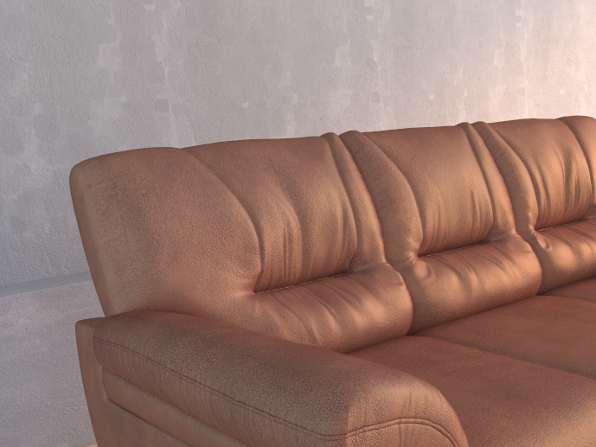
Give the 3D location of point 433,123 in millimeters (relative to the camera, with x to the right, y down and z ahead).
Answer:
(639, -471, 3619)

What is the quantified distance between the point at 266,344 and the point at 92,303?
4.45 feet

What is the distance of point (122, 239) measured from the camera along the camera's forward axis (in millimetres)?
1618

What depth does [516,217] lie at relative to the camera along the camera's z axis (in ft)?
7.76

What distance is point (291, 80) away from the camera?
308 centimetres

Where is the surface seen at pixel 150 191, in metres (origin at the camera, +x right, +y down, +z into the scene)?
(-0.32, -0.07, 1.66)

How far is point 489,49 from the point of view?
3.83 meters

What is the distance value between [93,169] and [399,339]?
845 mm

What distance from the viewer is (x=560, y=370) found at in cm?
164

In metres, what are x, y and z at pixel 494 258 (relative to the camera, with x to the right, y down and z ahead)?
(0.56, 0.10, 2.18)

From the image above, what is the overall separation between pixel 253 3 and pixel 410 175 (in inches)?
47.0

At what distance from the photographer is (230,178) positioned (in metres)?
1.78

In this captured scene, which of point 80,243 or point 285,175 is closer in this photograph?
point 285,175

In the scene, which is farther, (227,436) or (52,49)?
(52,49)

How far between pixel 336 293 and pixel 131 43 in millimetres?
1302

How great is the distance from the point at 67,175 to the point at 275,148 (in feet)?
3.06

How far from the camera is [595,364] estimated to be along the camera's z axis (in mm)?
1637

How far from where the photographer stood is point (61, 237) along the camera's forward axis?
2.54 metres

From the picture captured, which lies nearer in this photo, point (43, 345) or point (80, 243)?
point (43, 345)

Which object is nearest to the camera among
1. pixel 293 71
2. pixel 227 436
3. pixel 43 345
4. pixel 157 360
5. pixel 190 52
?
pixel 227 436

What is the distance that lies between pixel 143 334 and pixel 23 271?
47.9 inches

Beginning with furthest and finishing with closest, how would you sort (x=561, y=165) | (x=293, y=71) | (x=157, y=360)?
(x=293, y=71) > (x=561, y=165) > (x=157, y=360)

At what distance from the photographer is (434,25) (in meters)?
3.57
